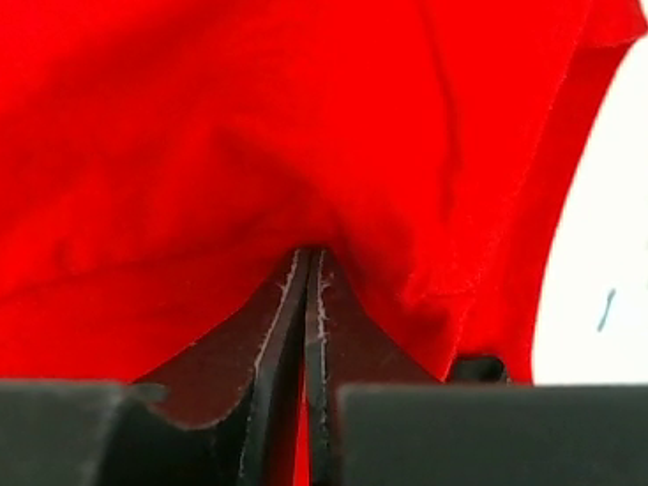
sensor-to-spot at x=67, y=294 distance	14.6 cm
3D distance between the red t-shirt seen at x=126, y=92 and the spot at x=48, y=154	2.0 cm
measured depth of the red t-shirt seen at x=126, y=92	13.2 cm
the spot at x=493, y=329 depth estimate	15.4 cm
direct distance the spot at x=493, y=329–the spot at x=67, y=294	9.1 cm
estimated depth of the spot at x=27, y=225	14.1 cm
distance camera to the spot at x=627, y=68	14.0 cm
